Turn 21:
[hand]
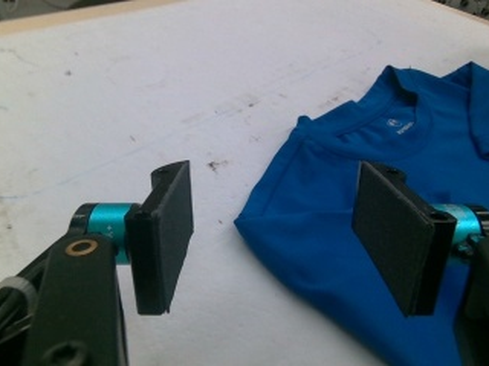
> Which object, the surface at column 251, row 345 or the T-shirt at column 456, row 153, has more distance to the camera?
The T-shirt at column 456, row 153.
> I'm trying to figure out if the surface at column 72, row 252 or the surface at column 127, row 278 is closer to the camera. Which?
The surface at column 72, row 252.
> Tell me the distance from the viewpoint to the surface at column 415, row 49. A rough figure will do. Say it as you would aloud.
Thirty-eight centimetres.
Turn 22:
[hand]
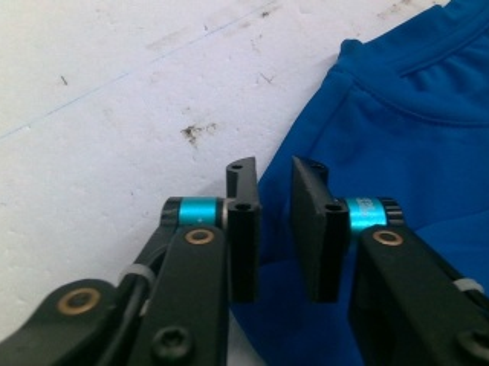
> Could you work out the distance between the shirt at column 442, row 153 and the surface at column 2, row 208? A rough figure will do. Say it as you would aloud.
Sixteen centimetres.
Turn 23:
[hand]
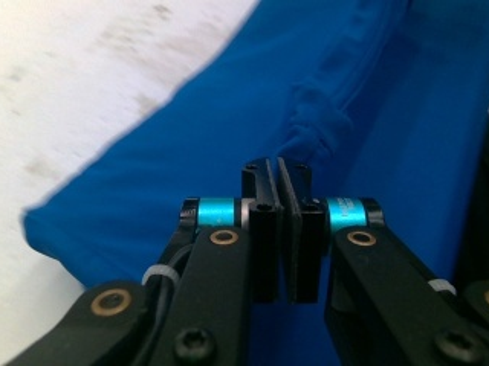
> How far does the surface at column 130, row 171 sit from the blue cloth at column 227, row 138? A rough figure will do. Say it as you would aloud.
Six centimetres.
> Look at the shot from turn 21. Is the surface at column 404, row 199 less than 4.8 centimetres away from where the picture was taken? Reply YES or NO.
NO.
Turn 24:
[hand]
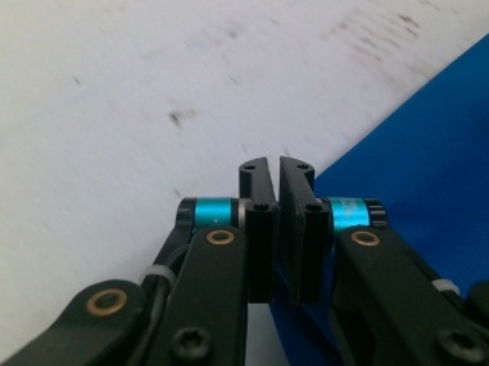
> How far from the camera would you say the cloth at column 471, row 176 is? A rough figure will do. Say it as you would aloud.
Fourteen centimetres.
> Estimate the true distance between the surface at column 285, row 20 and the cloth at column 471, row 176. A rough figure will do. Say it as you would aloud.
Fifteen centimetres.
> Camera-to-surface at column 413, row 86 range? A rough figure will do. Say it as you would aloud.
Twenty centimetres.
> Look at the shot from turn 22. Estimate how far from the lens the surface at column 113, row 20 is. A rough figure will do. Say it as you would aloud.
Fifteen centimetres.
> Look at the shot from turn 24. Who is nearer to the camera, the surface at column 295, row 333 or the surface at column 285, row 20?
The surface at column 295, row 333.
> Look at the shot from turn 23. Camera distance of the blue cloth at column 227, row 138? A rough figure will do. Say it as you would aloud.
Eighteen centimetres.
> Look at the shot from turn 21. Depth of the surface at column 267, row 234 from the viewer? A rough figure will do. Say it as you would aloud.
Seventeen centimetres.
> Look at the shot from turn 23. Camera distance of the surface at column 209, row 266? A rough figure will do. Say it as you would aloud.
Seven centimetres.
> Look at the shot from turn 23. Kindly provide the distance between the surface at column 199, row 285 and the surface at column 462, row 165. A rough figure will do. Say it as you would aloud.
Fifteen centimetres.
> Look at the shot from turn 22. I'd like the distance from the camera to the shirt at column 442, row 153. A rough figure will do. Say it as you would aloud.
Thirteen centimetres.
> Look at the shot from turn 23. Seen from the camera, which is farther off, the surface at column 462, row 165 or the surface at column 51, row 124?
The surface at column 51, row 124.
